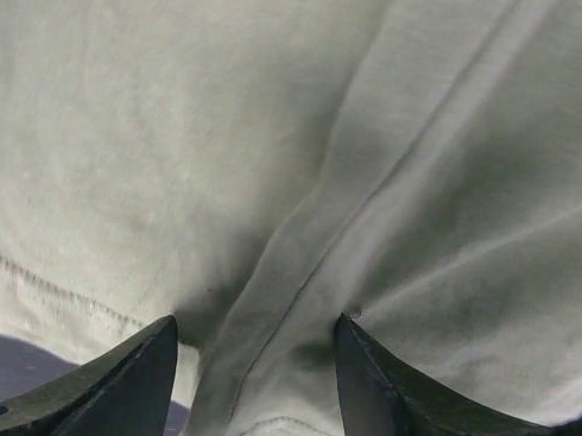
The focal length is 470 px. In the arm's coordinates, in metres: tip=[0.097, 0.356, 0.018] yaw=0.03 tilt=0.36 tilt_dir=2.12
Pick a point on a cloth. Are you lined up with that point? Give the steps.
Cloth: at (254, 165)
Spot straight below the gripper: (254, 328)
Offset right in the image ≈ 0.000 m
Offset up in the image ≈ 0.051 m
Image right, in the arm's axes = (cos(yaw), sin(yaw)) = (cos(0.03), sin(0.03)) = (1.000, 0.030)
Image up, in the arm's axes = (-sin(yaw), cos(yaw)) = (-0.030, 1.000)
Move = offset right * image right + offset up * image up = 0.000 * (1.000, 0.030) + 0.051 * (-0.030, 1.000) = (-0.002, 0.051) m
Goal = tip + move = (0.097, 0.356) + (-0.002, 0.051) = (0.095, 0.407) m
Length of the move = sqrt((-0.002)^2 + 0.051^2) = 0.051 m
Lined up (within 0.02 m)? 0.051 >= 0.02, so no
